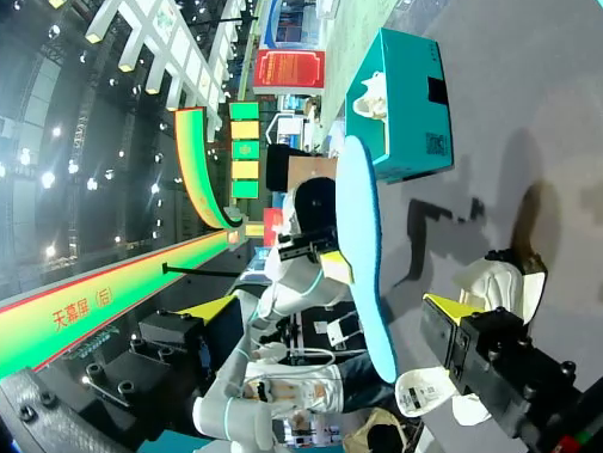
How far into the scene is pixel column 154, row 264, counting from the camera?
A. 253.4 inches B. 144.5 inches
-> A
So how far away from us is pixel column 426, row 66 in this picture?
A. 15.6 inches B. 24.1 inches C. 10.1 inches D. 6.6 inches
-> A
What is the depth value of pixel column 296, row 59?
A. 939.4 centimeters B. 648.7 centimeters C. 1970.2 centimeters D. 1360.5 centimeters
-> B
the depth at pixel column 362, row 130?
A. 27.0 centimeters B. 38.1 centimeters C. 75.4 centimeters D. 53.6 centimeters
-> C
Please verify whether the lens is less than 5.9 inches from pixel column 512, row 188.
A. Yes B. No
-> B
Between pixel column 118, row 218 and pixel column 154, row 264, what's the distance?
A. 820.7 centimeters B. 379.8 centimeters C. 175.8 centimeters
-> C
